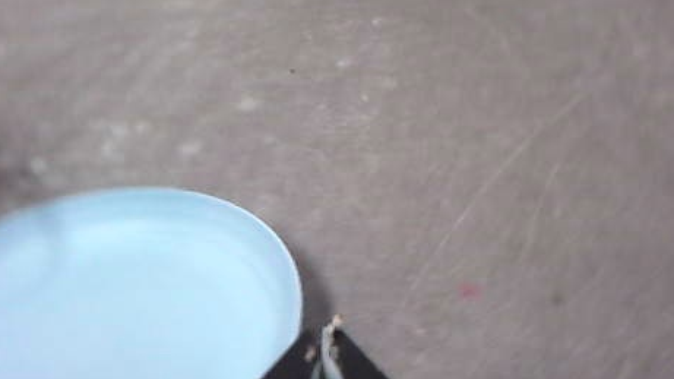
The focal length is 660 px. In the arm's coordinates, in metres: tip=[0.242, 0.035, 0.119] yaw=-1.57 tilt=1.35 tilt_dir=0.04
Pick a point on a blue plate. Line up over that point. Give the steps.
Blue plate: at (63, 351)
Spot straight below the gripper: below the picture
Error right in the picture ≈ -0.131 m
Error up in the picture ≈ 0.116 m
Picture right, in the arm's axes = (cos(yaw), sin(yaw)) = (cos(-1.57), sin(-1.57)) = (0.001, -1.000)
Picture up, in the arm's axes = (-sin(yaw), cos(yaw)) = (1.000, 0.001)
Move = error right · picture right + error up · picture up = -0.131 · (0.001, -1.000) + 0.116 · (1.000, 0.001) = (0.116, 0.131) m
New position = tip + move = (0.242, 0.035) + (0.116, 0.131) = (0.358, 0.166) m
Length of the move = √(0.116² + 0.131²) = 0.175 m
Already lined up (within 0.02 m)? 0.175 ≥ 0.02, so no
